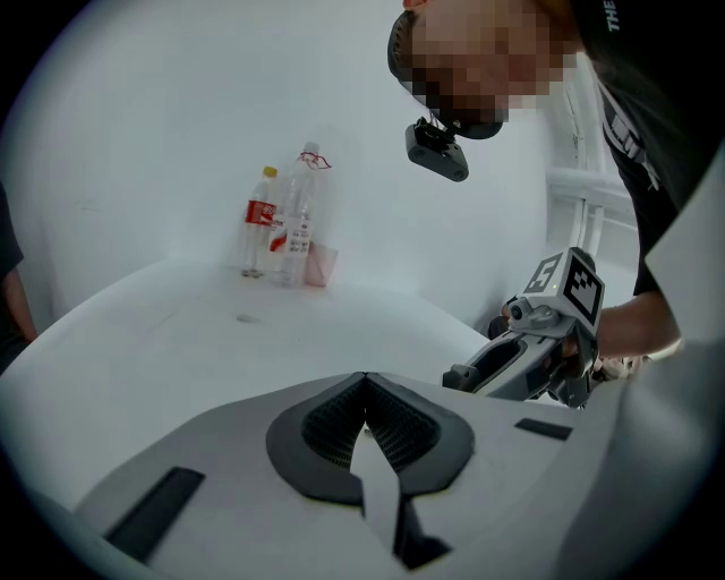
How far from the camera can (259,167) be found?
0.297 m

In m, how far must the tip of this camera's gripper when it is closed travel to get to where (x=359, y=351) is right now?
0.128

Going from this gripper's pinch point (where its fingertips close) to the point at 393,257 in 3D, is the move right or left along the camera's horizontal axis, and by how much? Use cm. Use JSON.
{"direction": "right", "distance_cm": 9.0}

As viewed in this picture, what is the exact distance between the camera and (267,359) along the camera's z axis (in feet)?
0.548

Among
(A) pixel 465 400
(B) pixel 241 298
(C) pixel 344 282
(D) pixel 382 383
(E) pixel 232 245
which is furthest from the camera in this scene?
(C) pixel 344 282

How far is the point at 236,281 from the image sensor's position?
30.5 centimetres

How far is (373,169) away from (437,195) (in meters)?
0.253

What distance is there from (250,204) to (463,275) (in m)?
0.828

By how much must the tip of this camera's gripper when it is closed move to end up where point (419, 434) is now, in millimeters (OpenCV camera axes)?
(16, 8, -51)

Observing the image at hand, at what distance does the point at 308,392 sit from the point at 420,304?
502 millimetres

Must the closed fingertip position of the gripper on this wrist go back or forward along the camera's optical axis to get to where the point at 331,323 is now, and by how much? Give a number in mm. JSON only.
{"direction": "forward", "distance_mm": 171}

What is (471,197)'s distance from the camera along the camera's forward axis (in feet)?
1.906

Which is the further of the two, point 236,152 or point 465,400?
point 236,152

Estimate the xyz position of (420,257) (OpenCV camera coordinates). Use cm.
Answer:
(20.4, -11.6, 58.1)

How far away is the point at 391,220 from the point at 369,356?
40.0 cm

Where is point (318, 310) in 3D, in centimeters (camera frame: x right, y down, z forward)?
(-8.2, 3.8, 30.9)

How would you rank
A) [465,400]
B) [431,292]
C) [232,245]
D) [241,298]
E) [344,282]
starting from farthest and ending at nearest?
[431,292]
[344,282]
[232,245]
[241,298]
[465,400]

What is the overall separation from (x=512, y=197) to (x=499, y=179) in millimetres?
202

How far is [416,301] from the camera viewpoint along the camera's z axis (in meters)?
0.538

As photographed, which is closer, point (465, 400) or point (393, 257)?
point (465, 400)

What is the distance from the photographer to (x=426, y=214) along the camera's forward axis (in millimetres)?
525

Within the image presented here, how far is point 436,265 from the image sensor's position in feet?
2.049

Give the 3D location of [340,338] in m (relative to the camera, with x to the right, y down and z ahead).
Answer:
(-0.034, 0.072, 0.251)

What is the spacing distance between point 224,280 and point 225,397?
0.878 ft

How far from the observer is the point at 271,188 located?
312 millimetres

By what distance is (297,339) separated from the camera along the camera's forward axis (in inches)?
8.52

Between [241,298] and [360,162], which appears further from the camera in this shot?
[360,162]
